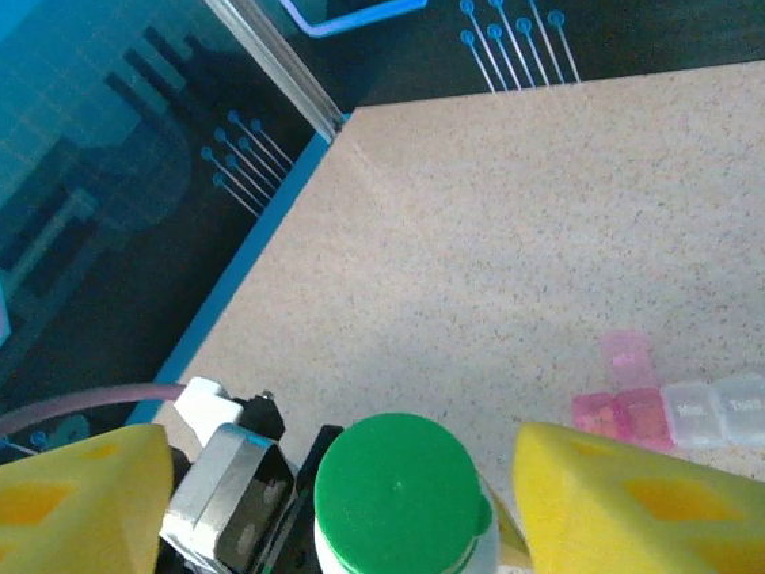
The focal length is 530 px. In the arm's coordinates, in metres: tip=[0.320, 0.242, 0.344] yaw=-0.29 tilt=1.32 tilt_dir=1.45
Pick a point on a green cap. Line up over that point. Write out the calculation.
Green cap: at (407, 495)
Going straight down, the gripper lands at: (446, 521)
Error right in the image ≈ -0.008 m
Error up in the image ≈ 0.006 m
Image right, in the arm's axes = (cos(yaw), sin(yaw)) = (cos(-0.29), sin(-0.29)) = (0.958, -0.286)
Image up, in the arm's axes = (-sin(yaw), cos(yaw)) = (0.286, 0.958)
Move = error right × image right + error up × image up = -0.008 × (0.958, -0.286) + 0.006 × (0.286, 0.958) = (-0.006, 0.008) m
Goal = tip + move = (0.320, 0.242) + (-0.006, 0.008) = (0.314, 0.250) m
Length of the move = √((-0.006)² + 0.008²) = 0.010 m
Lined up before moving (within 0.02 m)? 0.010 < 0.02, so yes
